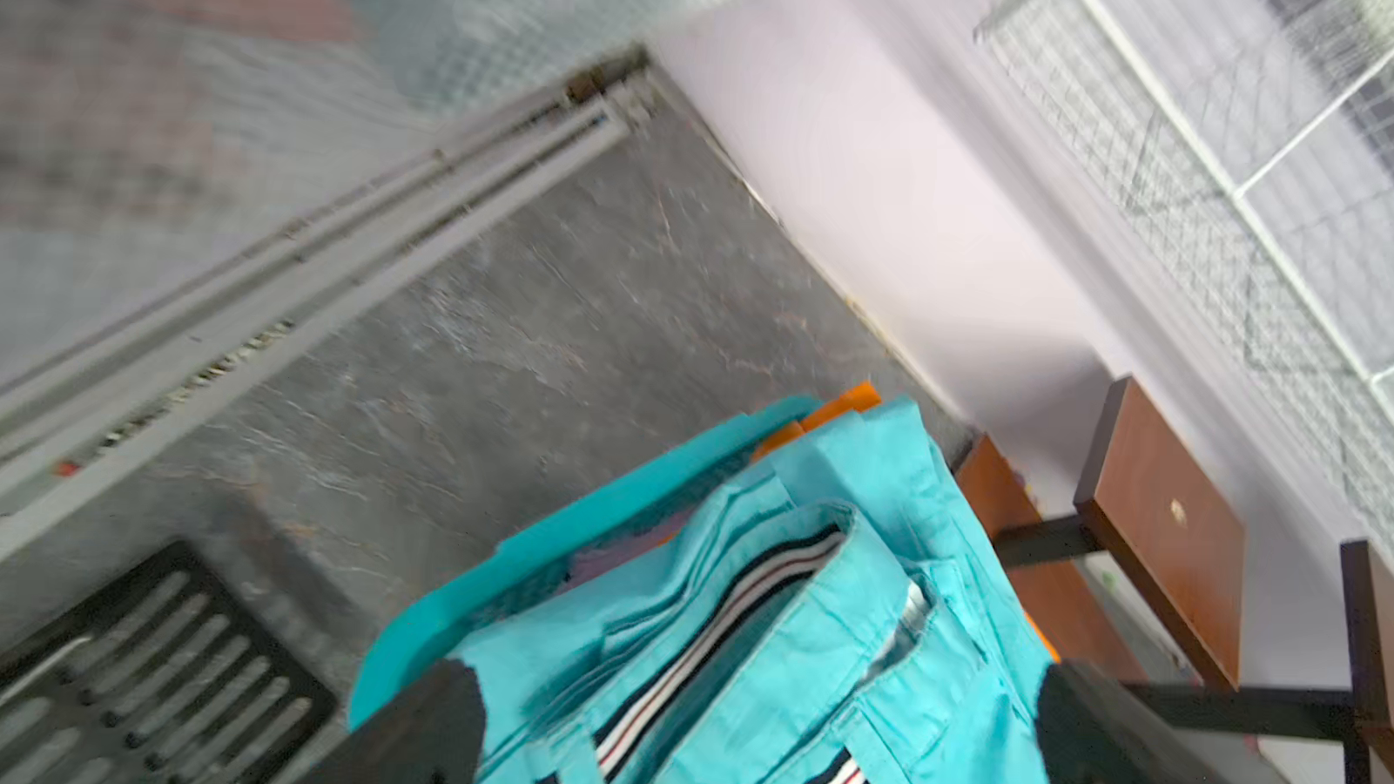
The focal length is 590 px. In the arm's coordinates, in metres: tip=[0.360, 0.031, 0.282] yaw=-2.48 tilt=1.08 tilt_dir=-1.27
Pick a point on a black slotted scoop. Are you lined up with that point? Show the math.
Black slotted scoop: at (116, 713)
Spot straight below the gripper: (516, 695)
Gap right in the picture ≈ -0.123 m
Gap up in the picture ≈ -0.005 m
Picture right, in the arm's axes = (cos(yaw), sin(yaw)) = (cos(-2.48), sin(-2.48)) = (-0.789, -0.614)
Picture up, in the arm's axes = (-sin(yaw), cos(yaw)) = (0.614, -0.789)
Move = gap right × picture right + gap up × picture up = -0.123 × (-0.789, -0.614) + (-0.005) × (0.614, -0.789) = (0.094, 0.079) m
New position = tip + move = (0.360, 0.031) + (0.094, 0.079) = (0.454, 0.110) m
Distance to move = √(0.094² + 0.079²) = 0.123 m
Lined up (within 0.02 m)? 0.123 ≥ 0.02, so no
